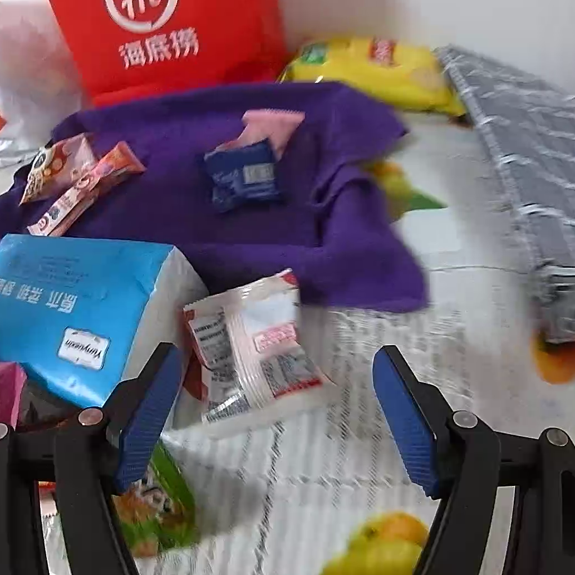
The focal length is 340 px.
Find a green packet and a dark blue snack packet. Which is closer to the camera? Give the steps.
Green packet: at (156, 511), depth ≈ 11.3 cm
Dark blue snack packet: at (242, 175), depth ≈ 23.3 cm
Comparison: 11.3 < 23.3
Closer to the camera: green packet
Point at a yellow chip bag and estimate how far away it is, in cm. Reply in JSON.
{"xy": [401, 74], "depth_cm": 28.8}
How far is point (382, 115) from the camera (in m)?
0.257
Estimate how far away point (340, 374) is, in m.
0.166
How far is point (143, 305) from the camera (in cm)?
13.9
